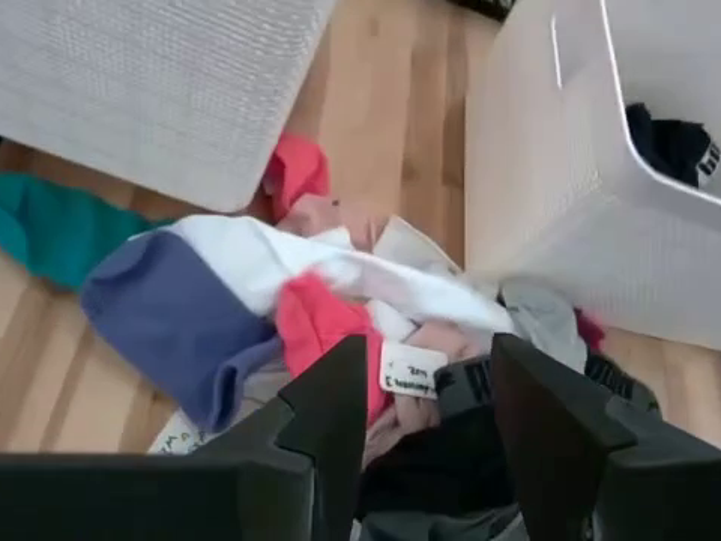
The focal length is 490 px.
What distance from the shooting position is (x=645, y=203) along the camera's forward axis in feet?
0.890

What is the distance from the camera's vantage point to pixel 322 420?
0.219 ft

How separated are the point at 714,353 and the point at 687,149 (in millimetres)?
224

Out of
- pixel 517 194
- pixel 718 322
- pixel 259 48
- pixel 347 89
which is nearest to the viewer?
pixel 259 48

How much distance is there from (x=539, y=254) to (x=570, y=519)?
307 mm

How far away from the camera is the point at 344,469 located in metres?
0.078

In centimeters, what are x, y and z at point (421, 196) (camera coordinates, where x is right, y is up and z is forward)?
(6.0, 7.3, 47.7)

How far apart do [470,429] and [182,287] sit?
0.203 metres

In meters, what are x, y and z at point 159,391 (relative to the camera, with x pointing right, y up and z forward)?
(-0.137, -0.083, 0.337)

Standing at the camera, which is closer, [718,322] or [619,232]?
[619,232]

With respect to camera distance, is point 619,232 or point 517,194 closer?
point 619,232

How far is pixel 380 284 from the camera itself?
34.9 centimetres

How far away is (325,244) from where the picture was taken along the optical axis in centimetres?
35.0

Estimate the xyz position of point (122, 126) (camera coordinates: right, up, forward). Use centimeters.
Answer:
(-14.6, 8.8, 30.4)

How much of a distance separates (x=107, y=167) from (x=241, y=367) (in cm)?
16.7

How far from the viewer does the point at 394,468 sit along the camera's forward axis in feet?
0.911

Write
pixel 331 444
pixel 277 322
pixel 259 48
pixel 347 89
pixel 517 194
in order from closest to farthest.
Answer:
pixel 331 444 → pixel 259 48 → pixel 277 322 → pixel 517 194 → pixel 347 89

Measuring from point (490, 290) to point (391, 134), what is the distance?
0.200 metres

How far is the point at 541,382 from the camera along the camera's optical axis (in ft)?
0.252

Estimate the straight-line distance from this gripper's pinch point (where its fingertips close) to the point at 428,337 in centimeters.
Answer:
24.1

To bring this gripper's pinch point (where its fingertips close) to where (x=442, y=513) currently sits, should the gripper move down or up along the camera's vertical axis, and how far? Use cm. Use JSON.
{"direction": "down", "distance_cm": 11.4}

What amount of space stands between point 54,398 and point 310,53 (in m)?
0.266

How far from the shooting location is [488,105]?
469mm

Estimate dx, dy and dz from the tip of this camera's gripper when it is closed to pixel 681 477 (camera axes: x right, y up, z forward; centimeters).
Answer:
(1.6, -0.1, -6.3)

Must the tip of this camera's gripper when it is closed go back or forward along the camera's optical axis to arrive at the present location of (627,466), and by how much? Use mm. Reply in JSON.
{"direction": "back", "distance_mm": 54}

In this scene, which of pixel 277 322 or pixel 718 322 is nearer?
pixel 277 322

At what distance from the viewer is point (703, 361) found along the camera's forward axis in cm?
50.4
